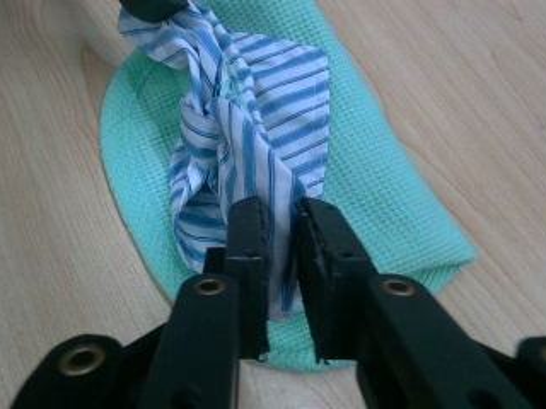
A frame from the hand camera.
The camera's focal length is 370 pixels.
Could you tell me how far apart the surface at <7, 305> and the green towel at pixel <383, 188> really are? 15 cm
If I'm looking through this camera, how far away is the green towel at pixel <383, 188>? 16 cm
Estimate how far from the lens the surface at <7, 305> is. 12 cm
